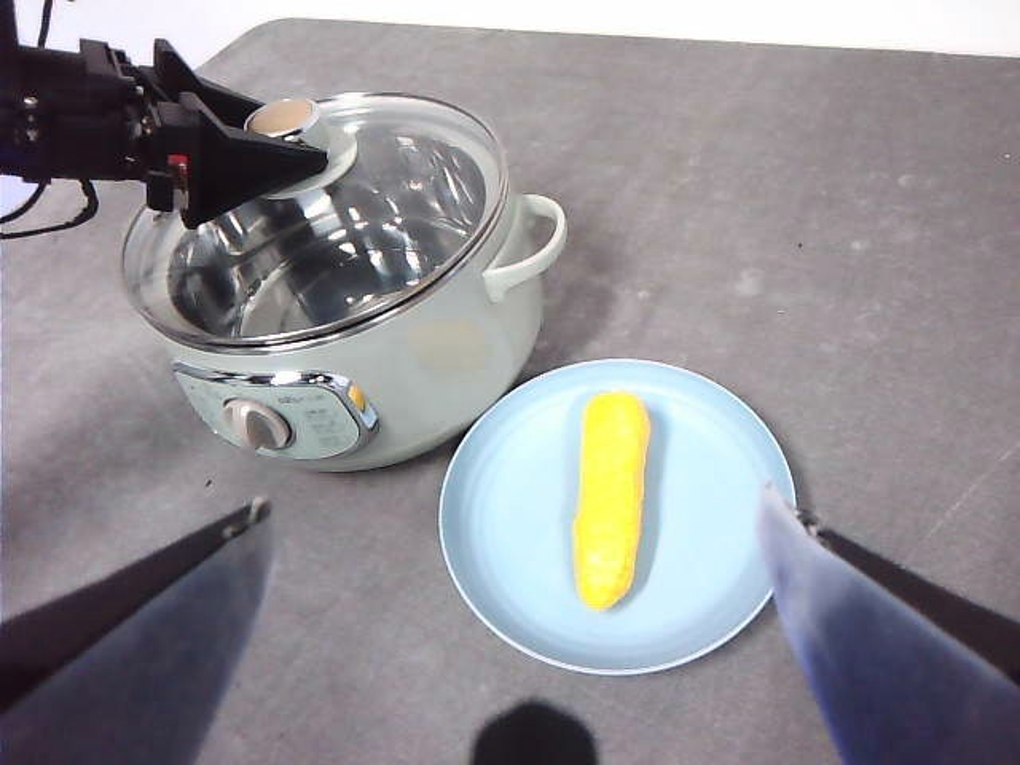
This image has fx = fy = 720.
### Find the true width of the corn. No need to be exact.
~3 cm.

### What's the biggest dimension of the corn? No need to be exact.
~13 cm.

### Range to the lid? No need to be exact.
~53 cm.

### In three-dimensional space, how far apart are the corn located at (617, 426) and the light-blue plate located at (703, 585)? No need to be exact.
~10 cm.

